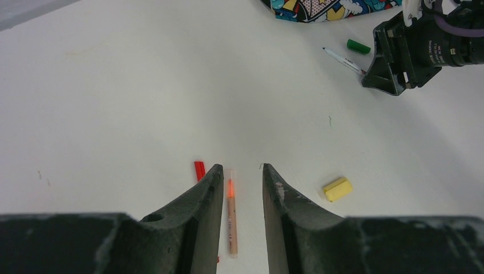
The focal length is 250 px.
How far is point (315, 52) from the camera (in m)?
0.426
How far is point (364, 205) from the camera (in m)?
0.370
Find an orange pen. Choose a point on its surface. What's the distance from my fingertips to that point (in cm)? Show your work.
Where the fingertips would meet: at (242, 168), depth ≈ 14.9 cm
Orange pen: at (231, 222), depth ≈ 34.4 cm
Ahead = object depth - fingertip depth = 34.4 - 14.9 = 19.5 cm
Right of the fingertips ≈ -1.8 cm
Down from the fingertips ≈ 10.0 cm
Distance = sqrt(ahead^2 + right^2 + down^2) = sqrt(19.5^2 + (-1.8)^2 + 10.0^2) = 22.0 cm
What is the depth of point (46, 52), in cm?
38.2
